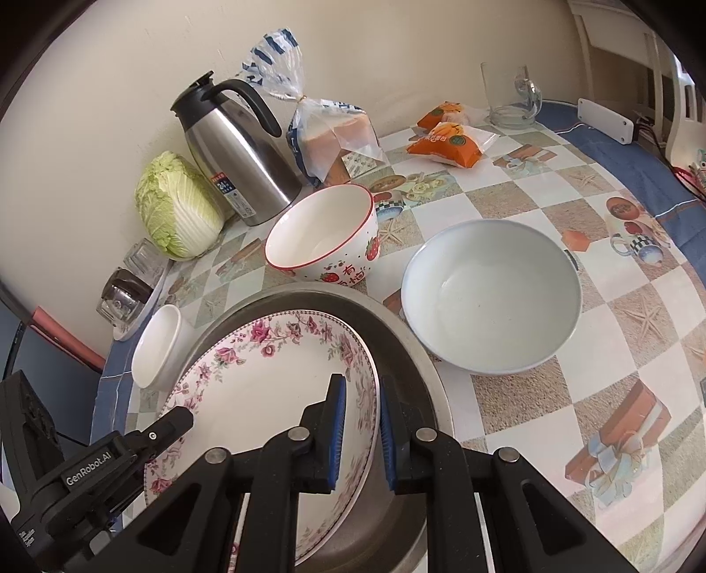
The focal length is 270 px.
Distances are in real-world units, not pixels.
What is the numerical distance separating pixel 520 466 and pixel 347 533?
0.355ft

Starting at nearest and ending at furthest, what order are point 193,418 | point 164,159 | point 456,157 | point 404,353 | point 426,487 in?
point 426,487
point 404,353
point 193,418
point 456,157
point 164,159

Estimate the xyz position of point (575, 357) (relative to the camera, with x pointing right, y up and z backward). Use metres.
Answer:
(0.156, -0.033, -0.147)

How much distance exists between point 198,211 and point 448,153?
411 millimetres

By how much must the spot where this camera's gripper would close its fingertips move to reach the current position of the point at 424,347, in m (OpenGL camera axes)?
(0.035, 0.017, -0.012)

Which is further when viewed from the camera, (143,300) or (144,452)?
(143,300)

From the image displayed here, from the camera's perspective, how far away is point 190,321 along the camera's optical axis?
0.36 metres

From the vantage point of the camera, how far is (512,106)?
12.33 inches

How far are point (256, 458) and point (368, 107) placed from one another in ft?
1.78

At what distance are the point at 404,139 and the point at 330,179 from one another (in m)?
0.17

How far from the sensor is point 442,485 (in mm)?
56

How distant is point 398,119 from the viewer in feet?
1.39

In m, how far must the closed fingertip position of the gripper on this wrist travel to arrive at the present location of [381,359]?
0.03

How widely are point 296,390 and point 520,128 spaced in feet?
1.61

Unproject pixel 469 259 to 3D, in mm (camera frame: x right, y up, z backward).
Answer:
(83, 38, -187)

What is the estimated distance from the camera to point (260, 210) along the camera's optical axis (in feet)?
1.34

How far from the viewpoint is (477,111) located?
336 mm

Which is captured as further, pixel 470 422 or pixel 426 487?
pixel 470 422

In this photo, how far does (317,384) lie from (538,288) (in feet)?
0.54

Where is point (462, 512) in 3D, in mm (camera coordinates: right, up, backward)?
(24, -46, -46)

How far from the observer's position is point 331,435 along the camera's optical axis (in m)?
0.08

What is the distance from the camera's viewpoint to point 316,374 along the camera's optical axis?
6.88 inches

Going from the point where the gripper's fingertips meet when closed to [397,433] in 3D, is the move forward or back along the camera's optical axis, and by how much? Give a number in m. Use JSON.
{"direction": "back", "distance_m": 0.049}

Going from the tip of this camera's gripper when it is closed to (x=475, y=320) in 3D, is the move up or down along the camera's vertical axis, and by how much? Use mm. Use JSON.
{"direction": "up", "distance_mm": 29}

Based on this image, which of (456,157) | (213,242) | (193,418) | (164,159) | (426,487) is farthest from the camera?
(213,242)

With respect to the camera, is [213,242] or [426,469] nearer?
[426,469]

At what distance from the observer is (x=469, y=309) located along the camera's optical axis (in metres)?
0.19
